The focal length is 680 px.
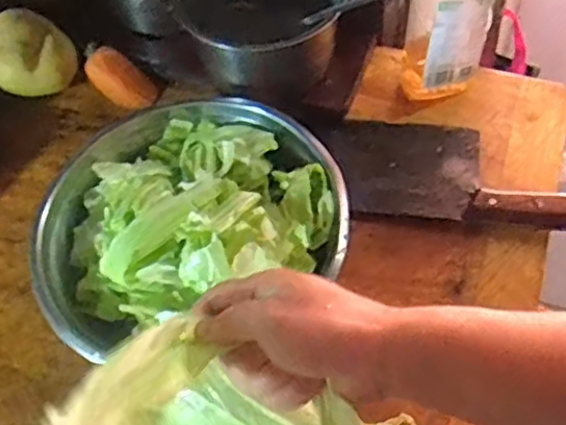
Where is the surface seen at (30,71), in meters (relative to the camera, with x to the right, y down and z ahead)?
(-0.232, -0.130, 0.643)

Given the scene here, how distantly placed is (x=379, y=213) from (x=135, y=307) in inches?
8.60

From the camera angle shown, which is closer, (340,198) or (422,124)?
(340,198)

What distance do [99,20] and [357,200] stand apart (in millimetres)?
367

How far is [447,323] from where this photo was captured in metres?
0.353

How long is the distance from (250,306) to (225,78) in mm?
297

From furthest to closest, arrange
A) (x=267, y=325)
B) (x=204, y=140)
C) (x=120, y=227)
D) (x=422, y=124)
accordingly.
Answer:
(x=422, y=124), (x=204, y=140), (x=120, y=227), (x=267, y=325)

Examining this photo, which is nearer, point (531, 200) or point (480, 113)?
point (531, 200)

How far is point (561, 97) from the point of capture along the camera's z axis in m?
0.635

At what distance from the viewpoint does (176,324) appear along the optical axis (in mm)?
388

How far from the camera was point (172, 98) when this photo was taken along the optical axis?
672 mm

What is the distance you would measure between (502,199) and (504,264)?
0.055 m

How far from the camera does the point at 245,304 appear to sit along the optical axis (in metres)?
0.387

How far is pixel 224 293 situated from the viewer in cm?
41.7

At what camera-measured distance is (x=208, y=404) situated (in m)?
0.462

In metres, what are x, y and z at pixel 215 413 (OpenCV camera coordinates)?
(-0.045, 0.135, 0.461)

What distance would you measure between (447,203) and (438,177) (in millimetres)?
28

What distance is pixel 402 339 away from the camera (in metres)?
0.353

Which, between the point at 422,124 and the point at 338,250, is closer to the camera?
the point at 338,250

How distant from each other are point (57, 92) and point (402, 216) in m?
0.350

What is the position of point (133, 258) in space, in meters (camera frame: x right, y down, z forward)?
(-0.109, 0.034, 0.505)

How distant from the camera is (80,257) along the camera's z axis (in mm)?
568

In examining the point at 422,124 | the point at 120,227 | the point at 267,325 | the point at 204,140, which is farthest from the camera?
the point at 422,124
